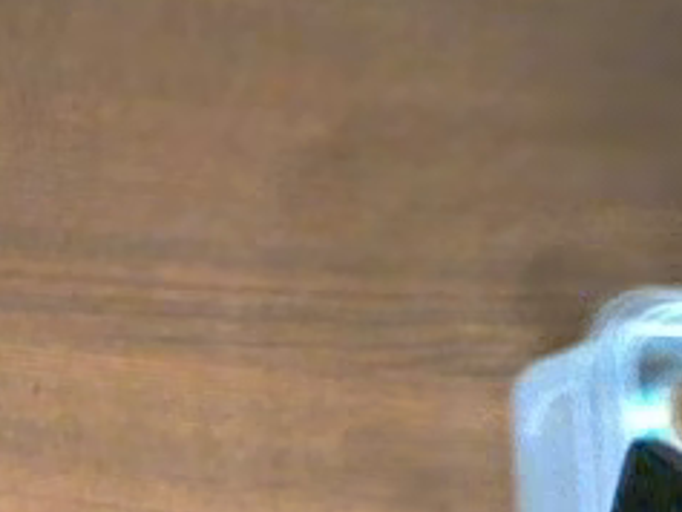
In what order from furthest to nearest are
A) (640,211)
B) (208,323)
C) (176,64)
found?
(640,211) → (176,64) → (208,323)

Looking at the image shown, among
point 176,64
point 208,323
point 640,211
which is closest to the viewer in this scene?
point 208,323

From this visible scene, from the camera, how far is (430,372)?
378 millimetres

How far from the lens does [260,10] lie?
0.400 metres

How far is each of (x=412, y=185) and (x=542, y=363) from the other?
85 mm

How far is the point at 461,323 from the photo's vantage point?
0.385 meters

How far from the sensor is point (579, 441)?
0.292m

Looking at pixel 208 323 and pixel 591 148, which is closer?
pixel 208 323

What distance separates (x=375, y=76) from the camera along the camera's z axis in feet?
1.324

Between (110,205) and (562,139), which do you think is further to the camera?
(562,139)

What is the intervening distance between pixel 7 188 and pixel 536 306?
8.50 inches

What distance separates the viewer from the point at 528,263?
39.6cm

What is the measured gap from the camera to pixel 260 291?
371 mm

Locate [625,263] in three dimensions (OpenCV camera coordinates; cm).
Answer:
(11.2, 0.2, 40.5)

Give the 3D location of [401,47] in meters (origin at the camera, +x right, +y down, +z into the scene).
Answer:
(0.025, -0.090, 0.409)

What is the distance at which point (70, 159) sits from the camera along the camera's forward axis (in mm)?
367

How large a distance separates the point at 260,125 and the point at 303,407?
4.53 inches

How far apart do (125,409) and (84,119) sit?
11.9cm

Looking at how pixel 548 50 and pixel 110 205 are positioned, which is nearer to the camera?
pixel 110 205

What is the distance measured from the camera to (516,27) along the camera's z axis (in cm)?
42.3

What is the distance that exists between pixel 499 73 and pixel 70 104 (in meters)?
0.184

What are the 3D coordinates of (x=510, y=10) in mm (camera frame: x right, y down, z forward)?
(74, -109, 425)

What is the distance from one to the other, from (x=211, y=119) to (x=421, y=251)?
101mm
